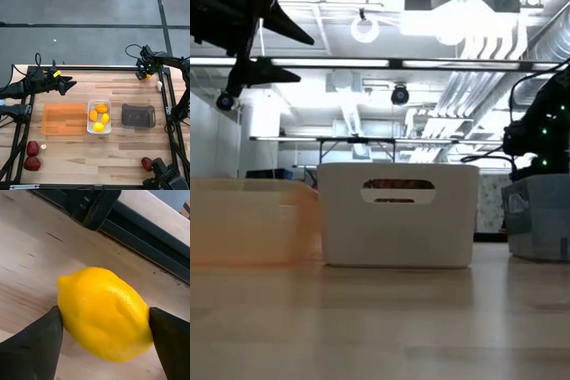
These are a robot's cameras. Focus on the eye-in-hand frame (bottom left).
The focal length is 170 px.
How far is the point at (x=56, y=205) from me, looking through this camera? Around 10.5 centimeters
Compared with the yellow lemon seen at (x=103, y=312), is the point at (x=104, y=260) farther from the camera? Yep
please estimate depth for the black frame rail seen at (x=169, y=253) Around 11.6 centimeters
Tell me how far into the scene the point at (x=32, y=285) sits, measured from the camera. Around 11.6 centimeters
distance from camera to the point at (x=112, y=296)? Around 9.1 centimeters
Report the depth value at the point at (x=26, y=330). Around 7.3 centimeters
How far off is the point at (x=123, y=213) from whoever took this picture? Around 10.2 centimeters
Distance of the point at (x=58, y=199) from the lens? Around 9.8 centimeters
